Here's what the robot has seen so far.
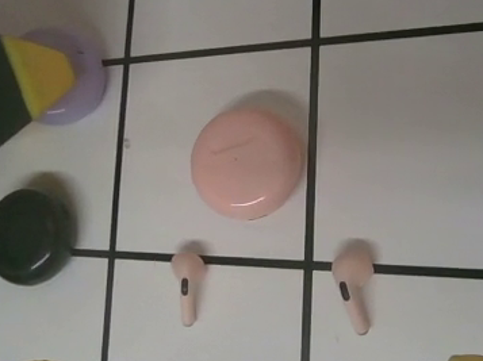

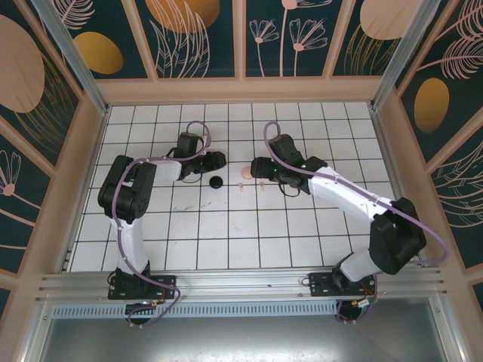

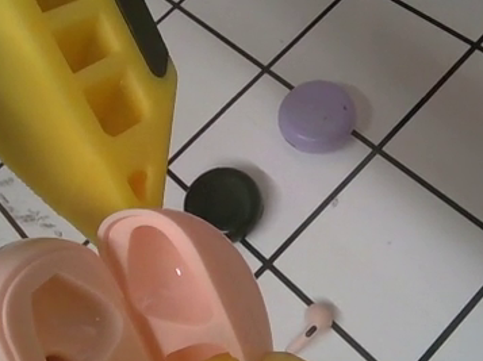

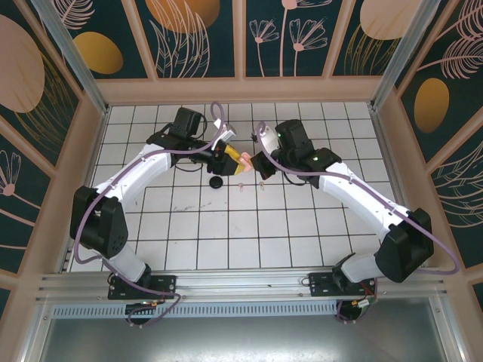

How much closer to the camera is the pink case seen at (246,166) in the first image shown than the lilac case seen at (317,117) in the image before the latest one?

11 cm

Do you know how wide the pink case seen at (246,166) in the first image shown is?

5 cm

